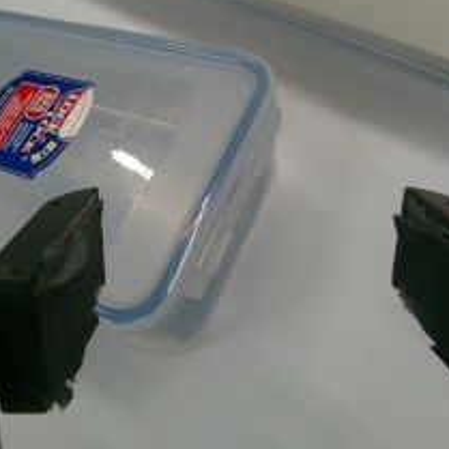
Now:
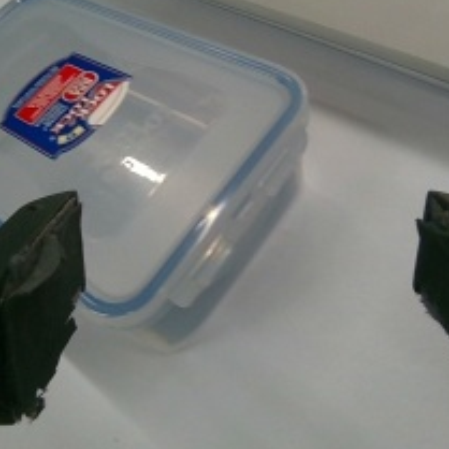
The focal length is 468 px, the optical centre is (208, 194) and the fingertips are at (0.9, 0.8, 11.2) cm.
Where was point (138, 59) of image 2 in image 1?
[96, 65]
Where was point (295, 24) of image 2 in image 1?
[270, 7]
